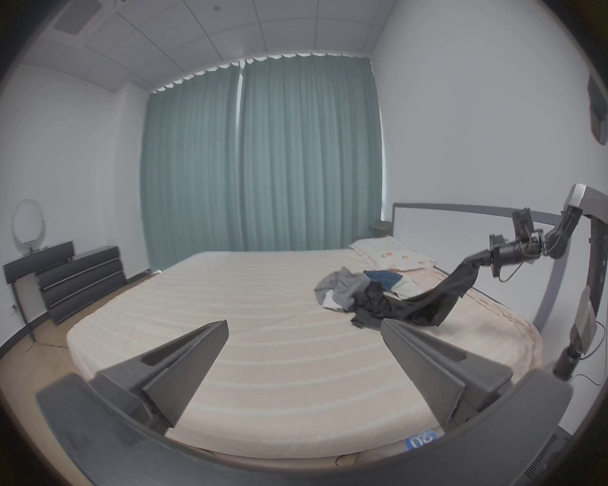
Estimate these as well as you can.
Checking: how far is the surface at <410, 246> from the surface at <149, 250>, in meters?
3.28 metres.
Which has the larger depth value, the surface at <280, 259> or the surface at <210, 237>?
The surface at <210, 237>.
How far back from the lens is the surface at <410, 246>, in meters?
1.26 metres.
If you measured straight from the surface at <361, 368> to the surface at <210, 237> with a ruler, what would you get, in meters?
2.06 metres.
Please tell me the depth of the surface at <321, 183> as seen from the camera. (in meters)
1.78 metres.
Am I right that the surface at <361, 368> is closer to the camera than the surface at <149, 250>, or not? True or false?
True.
